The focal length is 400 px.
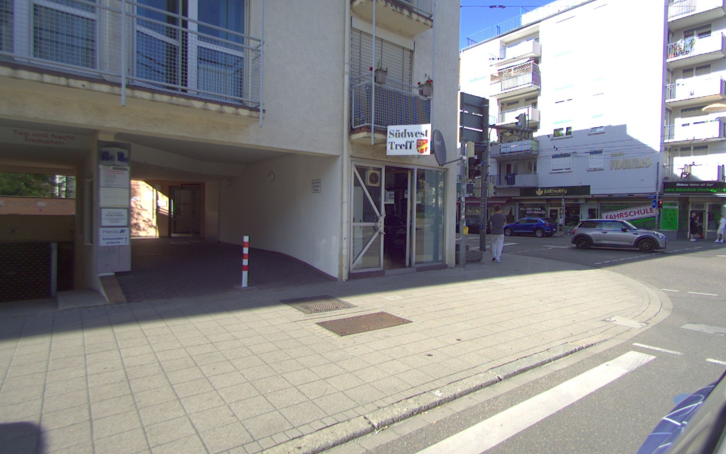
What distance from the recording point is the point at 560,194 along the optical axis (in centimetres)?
3411

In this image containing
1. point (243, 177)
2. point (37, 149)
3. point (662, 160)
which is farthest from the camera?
point (662, 160)

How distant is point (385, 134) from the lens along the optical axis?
8541 millimetres

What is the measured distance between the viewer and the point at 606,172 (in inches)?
1233

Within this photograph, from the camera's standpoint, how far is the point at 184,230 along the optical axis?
18.8m

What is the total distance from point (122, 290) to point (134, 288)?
21cm

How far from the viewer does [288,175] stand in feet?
34.0

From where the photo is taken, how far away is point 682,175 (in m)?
30.0

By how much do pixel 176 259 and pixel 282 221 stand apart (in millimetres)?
2738

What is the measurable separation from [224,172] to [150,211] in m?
6.76

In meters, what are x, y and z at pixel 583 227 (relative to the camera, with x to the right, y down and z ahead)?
(10.58, 0.00, 19.59)

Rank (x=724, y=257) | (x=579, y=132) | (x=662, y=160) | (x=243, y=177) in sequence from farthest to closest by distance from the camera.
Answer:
(x=579, y=132) → (x=662, y=160) → (x=724, y=257) → (x=243, y=177)

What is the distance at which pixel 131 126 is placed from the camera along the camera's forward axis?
606 centimetres

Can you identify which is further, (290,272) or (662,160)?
(662,160)

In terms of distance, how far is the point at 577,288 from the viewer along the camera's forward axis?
853cm

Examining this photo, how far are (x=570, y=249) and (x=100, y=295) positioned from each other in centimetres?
1858

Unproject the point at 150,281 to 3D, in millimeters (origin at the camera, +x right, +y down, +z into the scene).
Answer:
(-3894, 947, 7262)

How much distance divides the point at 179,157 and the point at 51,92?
5.36m

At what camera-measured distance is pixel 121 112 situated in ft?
19.6

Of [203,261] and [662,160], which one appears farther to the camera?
[662,160]

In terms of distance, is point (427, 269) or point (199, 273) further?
point (427, 269)

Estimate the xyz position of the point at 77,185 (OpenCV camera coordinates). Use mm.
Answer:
(-32246, -4514, 44500)

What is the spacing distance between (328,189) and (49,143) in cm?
562
